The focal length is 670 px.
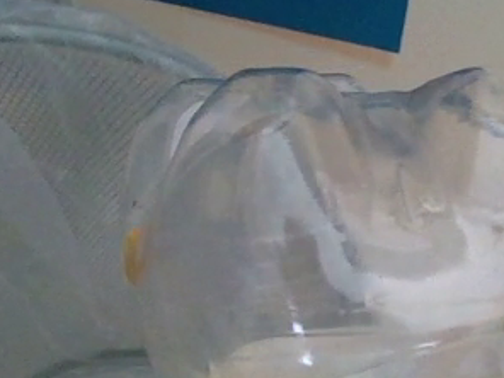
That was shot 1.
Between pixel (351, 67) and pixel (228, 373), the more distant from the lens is pixel (351, 67).
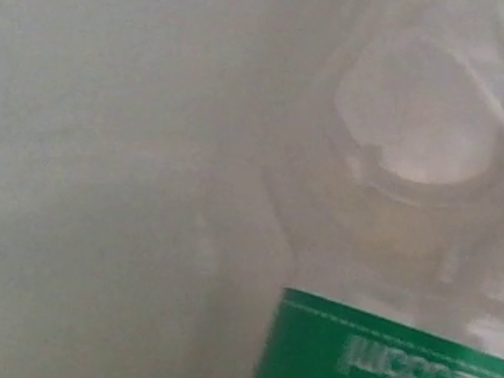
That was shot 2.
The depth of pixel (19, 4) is 10.7 cm.
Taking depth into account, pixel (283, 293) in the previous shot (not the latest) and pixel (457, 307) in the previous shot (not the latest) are 2.0 cm apart.
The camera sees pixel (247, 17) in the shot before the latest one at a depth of 49.3 cm.
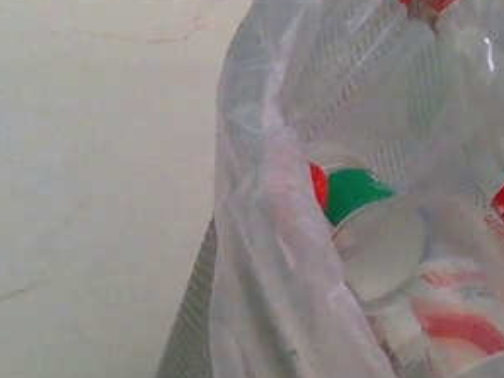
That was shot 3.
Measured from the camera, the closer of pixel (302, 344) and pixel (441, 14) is pixel (302, 344).
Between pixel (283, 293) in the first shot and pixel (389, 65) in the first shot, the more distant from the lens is pixel (389, 65) in the first shot.
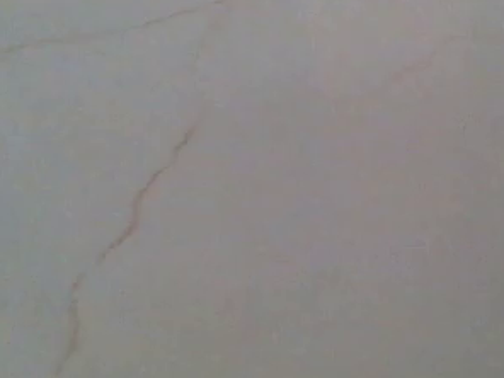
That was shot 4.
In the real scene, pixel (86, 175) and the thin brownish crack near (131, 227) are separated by 2.9 cm, point to point.
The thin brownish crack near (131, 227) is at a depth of 21.4 cm.
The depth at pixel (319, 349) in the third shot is 10.7 cm.
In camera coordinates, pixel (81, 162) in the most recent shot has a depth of 23.5 cm.
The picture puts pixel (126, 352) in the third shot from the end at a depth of 10.5 cm.
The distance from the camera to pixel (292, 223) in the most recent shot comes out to 20.3 cm.
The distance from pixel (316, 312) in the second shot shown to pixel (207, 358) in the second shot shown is 4.6 cm.
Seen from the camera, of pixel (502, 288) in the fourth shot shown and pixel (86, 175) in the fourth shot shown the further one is pixel (86, 175) in the fourth shot shown.
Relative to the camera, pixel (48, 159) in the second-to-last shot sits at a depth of 47.0 cm.
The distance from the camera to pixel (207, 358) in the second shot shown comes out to 10.7 cm.
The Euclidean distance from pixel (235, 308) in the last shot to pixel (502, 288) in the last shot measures 7.4 cm.
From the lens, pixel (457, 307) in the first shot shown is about 7.4 cm away.
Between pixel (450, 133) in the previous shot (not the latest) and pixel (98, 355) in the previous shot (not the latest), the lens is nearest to pixel (450, 133) in the previous shot (not the latest).
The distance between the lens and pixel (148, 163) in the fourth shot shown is 22.9 cm.
